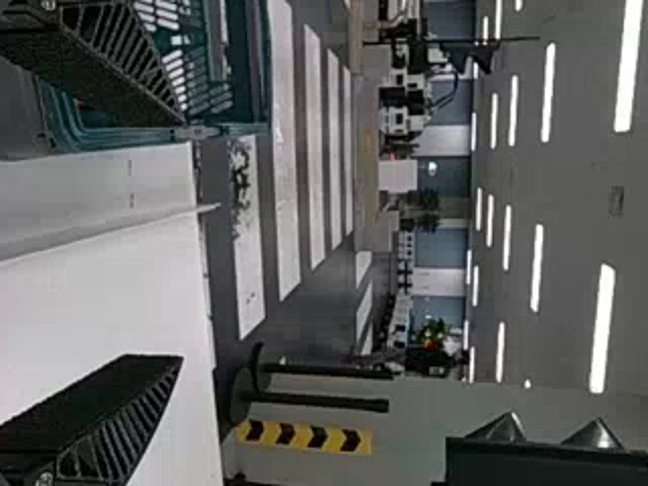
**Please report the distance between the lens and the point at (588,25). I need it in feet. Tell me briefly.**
Roughly 14.4ft from the viewpoint.

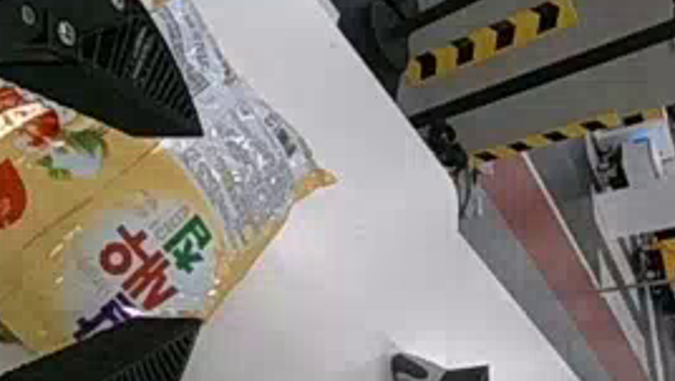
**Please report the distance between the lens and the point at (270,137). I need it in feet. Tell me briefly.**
Roughly 1.2ft from the viewpoint.

